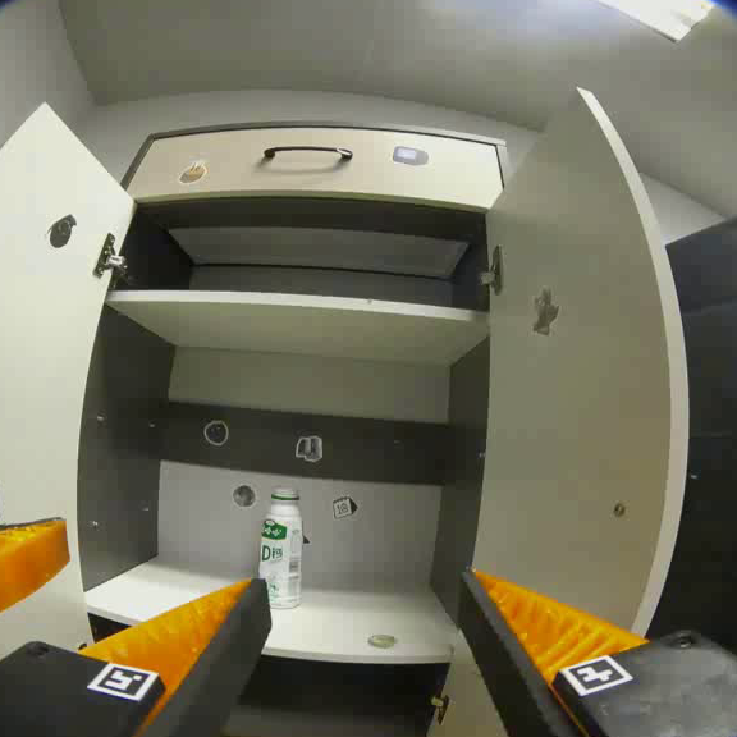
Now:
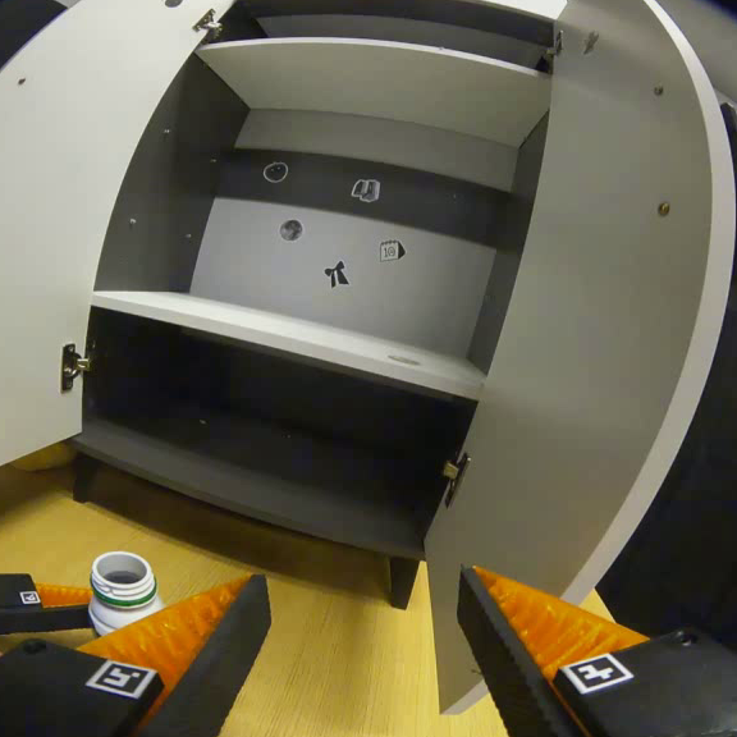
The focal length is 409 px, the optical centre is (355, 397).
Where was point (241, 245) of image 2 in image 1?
[198, 511]
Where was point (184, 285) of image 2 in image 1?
[152, 552]
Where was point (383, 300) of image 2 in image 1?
[344, 555]
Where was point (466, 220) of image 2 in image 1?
[410, 466]
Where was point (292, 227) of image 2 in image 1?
[244, 492]
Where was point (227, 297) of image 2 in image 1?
[196, 566]
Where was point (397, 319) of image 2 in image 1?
[360, 571]
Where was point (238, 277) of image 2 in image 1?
[202, 544]
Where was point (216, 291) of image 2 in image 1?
[184, 558]
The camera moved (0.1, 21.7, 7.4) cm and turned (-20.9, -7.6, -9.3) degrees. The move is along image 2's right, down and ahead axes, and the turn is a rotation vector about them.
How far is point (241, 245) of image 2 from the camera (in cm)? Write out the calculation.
Match in image 1: (198, 511)
Lens distortion: too large to triangulate
Depth ≈ 61.6 cm
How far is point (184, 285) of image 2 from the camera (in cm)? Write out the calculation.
Match in image 1: (152, 552)
Lens distortion: too large to triangulate
Depth ≈ 62.2 cm
